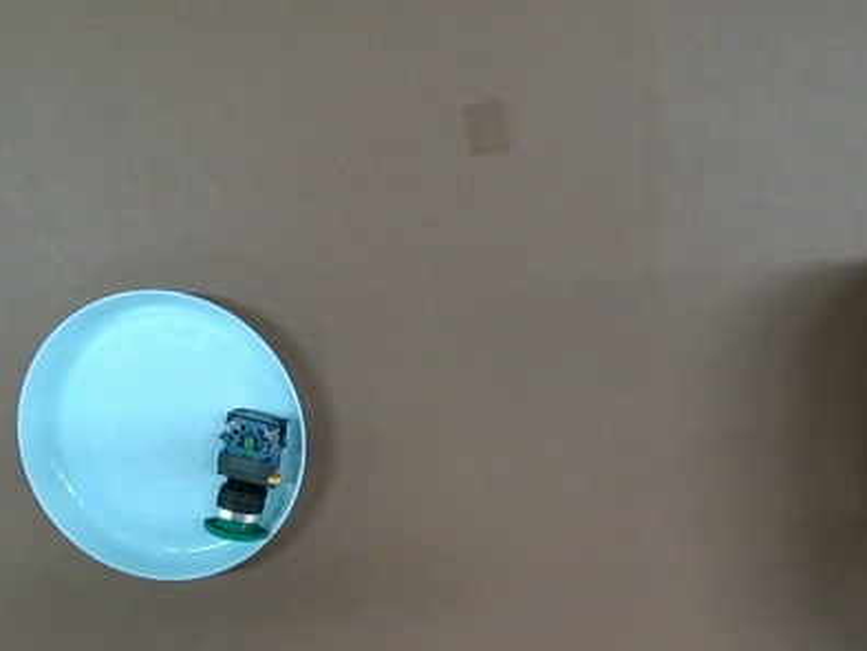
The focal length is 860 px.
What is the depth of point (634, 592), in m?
0.55
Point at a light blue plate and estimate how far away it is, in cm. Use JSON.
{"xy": [131, 389], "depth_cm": 54.7}
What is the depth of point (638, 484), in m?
0.54
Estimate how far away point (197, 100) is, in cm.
51.4
